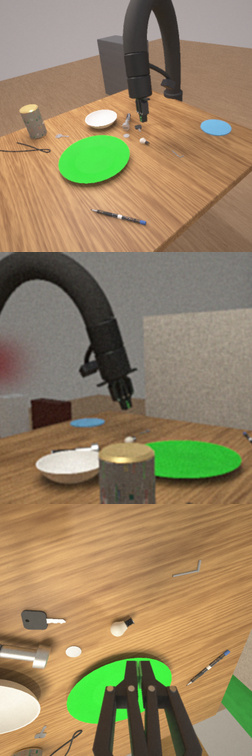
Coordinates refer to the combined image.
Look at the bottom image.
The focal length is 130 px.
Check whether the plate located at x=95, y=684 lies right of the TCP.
no

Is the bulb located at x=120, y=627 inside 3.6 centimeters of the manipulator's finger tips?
no

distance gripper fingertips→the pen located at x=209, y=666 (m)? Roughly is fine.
My estimate: 0.30 meters.

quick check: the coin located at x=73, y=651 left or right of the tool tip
My answer: left.

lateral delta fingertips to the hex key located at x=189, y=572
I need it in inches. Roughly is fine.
3 inches to the right or so.

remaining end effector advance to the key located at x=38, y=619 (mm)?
54 millimeters more.

